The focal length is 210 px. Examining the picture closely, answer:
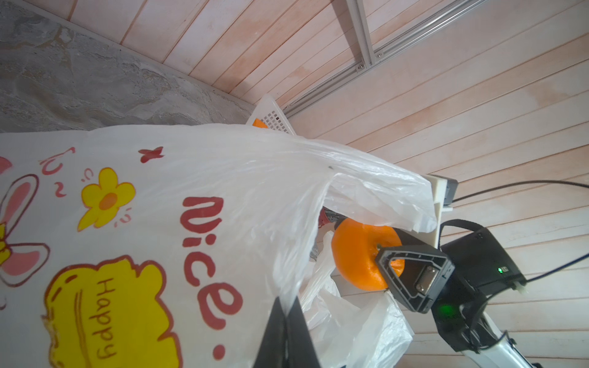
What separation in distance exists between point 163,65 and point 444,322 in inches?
25.27

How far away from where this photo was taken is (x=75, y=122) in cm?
27.4

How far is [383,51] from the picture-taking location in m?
0.657

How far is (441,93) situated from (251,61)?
1.873ft

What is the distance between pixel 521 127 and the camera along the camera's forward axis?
55.8cm

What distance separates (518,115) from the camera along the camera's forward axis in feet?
1.831

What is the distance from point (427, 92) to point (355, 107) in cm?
21.7

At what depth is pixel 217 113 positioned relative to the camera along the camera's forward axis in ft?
1.707

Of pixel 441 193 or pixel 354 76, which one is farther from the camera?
pixel 354 76

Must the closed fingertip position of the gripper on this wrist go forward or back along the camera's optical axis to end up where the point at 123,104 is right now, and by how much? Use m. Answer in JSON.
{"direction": "forward", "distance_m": 0.238}

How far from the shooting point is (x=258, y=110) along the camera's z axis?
56.0 cm

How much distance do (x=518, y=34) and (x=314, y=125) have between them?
59.0 cm

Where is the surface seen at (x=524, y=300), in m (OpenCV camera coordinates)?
(0.670, 0.300, 0.585)

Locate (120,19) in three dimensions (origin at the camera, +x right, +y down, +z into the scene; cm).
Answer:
(-28.4, -26.7, 34.6)

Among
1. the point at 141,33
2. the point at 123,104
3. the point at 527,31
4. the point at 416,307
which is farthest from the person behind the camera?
the point at 527,31

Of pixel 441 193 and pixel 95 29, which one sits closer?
pixel 441 193

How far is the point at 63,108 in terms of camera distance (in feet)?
0.879

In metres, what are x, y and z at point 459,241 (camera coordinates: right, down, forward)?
(0.221, 0.065, 0.268)

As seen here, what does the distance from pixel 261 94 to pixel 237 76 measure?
0.128m

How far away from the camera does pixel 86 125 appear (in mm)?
283

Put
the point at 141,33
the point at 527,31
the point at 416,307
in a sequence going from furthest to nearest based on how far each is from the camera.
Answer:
the point at 527,31
the point at 141,33
the point at 416,307

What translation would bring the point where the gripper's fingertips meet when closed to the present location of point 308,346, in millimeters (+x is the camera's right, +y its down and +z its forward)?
(6, -4, -30)

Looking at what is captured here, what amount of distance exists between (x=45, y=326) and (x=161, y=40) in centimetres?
46.4

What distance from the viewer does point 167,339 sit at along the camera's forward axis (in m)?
0.106

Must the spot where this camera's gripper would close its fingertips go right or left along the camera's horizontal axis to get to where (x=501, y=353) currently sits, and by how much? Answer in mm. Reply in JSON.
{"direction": "right", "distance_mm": 271}

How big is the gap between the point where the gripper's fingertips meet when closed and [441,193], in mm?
203

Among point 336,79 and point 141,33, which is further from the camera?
point 336,79
